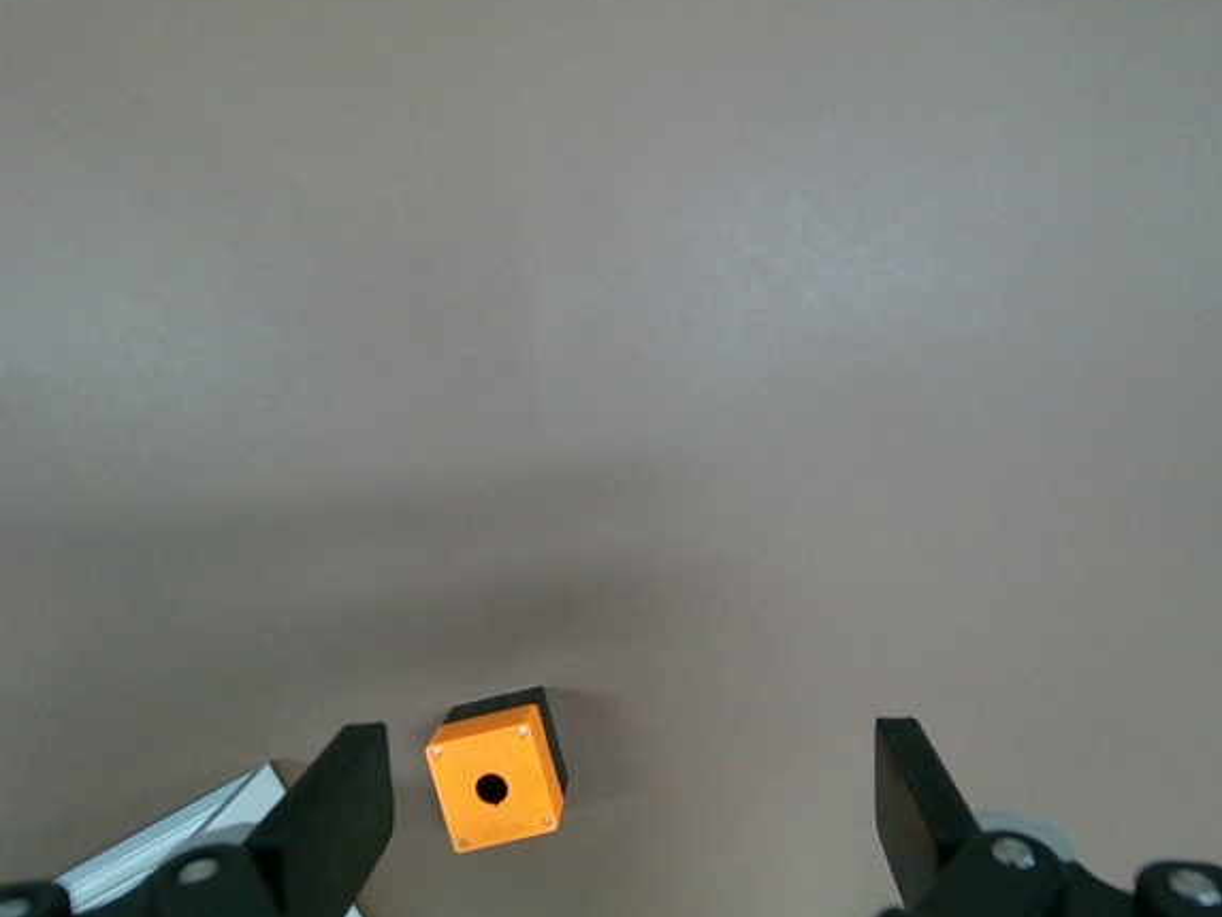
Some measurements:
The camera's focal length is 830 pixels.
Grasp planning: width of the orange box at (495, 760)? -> 8.7 centimeters.
